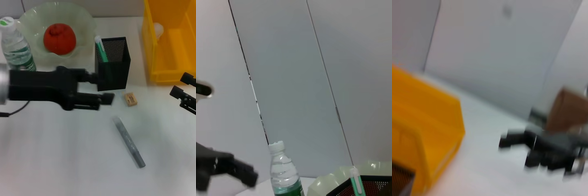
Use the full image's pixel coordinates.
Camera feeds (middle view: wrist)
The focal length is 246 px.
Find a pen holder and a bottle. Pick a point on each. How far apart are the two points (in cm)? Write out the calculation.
Pen holder: pixel (371, 185), depth ~ 36.9 cm
Bottle: pixel (285, 175), depth ~ 50.3 cm
Offset in the image plane ~ 13.9 cm
Depth offset = 50.3 - 36.9 = 13.4 cm
Straight-line distance = sqrt(offset in the image plane**2 + depth offset**2) = sqrt(13.9**2 + 13.4**2) = 19.3 cm
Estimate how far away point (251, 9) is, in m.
0.92
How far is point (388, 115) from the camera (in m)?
0.58
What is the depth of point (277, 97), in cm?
89.6
